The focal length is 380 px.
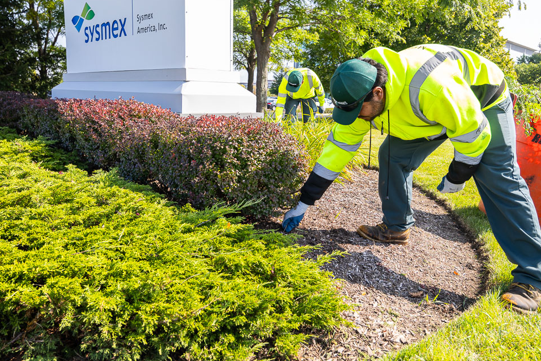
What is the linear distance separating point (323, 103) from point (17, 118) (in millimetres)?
6254

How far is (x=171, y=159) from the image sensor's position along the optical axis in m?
3.28

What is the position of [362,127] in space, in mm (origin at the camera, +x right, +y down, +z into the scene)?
(673, -392, 2800)

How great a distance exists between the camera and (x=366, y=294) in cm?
260

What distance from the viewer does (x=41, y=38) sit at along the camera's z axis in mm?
13797

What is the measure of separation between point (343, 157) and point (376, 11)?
38.3 feet

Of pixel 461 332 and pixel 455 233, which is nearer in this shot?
pixel 461 332

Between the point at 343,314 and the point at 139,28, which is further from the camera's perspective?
the point at 139,28

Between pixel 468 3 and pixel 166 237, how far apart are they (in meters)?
12.4

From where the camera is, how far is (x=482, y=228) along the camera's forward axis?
3.80m

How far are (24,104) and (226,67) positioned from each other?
3415mm

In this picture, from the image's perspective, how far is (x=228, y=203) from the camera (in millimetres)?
3075

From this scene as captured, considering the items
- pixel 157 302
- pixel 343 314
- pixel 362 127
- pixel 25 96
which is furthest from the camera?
pixel 25 96

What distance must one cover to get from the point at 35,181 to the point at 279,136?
2.02 metres

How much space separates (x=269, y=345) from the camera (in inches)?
82.7

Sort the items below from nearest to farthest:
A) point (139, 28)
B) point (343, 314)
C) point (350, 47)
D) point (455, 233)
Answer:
point (343, 314) < point (455, 233) < point (139, 28) < point (350, 47)

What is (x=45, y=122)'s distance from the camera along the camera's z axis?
548 centimetres

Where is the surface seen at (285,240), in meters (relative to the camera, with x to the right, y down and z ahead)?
(0.10, 0.41, 2.68)

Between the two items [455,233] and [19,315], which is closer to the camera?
[19,315]

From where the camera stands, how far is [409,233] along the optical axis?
11.5 feet

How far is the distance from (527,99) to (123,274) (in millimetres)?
3940

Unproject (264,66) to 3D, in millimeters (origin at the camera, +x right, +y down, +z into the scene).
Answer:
(-230, -4191, 13935)

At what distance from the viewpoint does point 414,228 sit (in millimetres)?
3819
